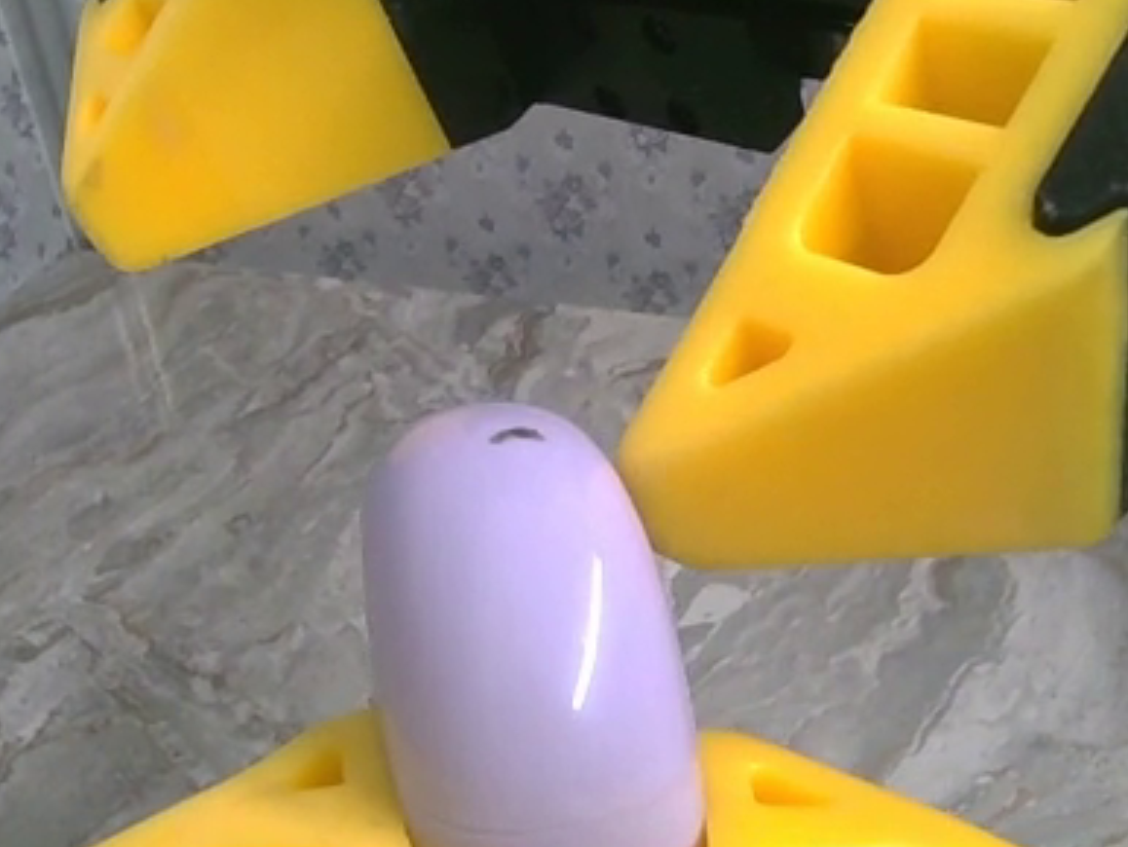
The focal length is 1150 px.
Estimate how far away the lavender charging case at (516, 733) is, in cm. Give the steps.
Real size ≈ 1.9 cm
Edge pixels: (389, 759), (688, 700)
Size in the image = √((688 − 389)² + (759 − 700)²) = 305 px
Distance from the camera = focal length × real size / size in the image = 1150 × 1.9 / 305 = 7.2 cm
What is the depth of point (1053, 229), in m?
0.07
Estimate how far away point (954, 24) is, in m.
0.09
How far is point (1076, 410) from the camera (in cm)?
8.3
